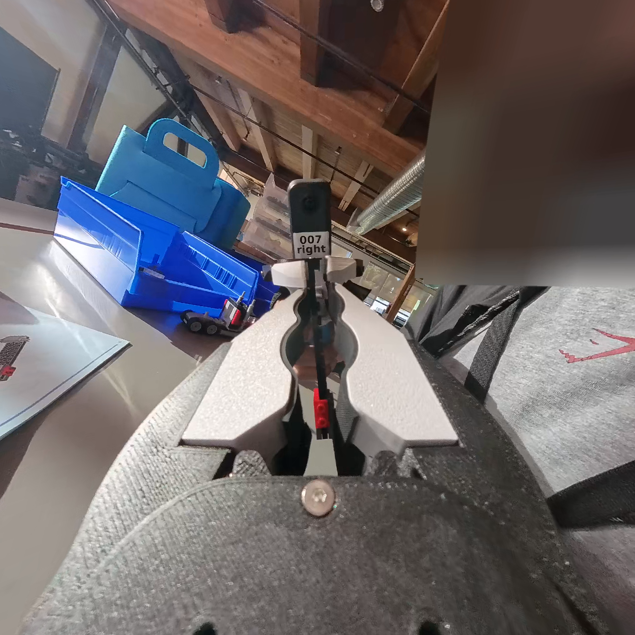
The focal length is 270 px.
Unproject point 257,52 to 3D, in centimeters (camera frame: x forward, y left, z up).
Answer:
(336.8, 75.5, 335.5)

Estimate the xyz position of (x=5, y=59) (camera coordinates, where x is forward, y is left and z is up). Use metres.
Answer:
(2.796, 3.279, 2.706)

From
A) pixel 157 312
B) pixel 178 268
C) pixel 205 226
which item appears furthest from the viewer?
pixel 205 226

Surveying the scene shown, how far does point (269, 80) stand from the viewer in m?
3.437

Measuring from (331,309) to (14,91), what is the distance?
5.049 m

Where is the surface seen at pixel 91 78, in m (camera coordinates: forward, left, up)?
(3.754, 3.190, 3.372)

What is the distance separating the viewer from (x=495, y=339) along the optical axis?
0.801ft

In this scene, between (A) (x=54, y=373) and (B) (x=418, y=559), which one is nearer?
(B) (x=418, y=559)

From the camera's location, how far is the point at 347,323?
10.3cm

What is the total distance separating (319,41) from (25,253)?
323.3 cm

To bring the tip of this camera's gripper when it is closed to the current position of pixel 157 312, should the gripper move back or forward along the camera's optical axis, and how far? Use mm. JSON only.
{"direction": "forward", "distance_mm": 230}

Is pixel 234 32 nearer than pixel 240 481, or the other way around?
pixel 240 481

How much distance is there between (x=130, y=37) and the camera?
398.1cm

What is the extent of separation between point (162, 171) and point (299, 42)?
406.9 centimetres

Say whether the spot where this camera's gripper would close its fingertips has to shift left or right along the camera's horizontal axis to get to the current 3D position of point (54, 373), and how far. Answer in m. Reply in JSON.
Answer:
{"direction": "left", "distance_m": 0.190}

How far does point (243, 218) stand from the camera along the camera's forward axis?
2.926ft

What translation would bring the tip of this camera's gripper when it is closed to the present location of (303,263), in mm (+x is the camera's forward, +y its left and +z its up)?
(15, 9, 18)

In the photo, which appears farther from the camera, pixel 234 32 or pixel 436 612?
pixel 234 32

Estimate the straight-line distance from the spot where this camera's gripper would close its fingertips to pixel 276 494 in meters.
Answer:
0.113

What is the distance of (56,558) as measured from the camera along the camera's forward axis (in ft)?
0.356

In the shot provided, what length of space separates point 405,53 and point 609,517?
3.942 meters

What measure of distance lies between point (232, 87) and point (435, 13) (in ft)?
13.327

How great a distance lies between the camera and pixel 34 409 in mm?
159

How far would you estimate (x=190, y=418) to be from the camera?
6.9 centimetres

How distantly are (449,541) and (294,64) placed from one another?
4.700 metres

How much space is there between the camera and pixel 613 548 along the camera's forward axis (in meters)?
0.131

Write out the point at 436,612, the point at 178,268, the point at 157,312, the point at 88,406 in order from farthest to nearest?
the point at 178,268 > the point at 157,312 > the point at 88,406 > the point at 436,612
